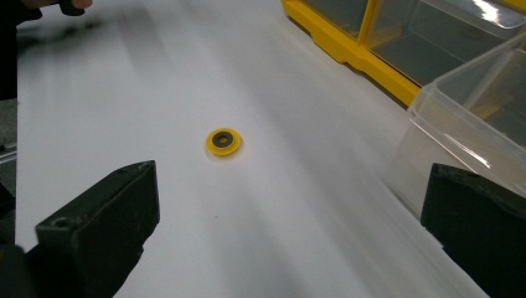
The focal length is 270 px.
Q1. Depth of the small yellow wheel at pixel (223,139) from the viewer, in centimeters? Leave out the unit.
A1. 23.6

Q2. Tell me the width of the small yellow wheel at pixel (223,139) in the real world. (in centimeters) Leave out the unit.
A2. 2.8

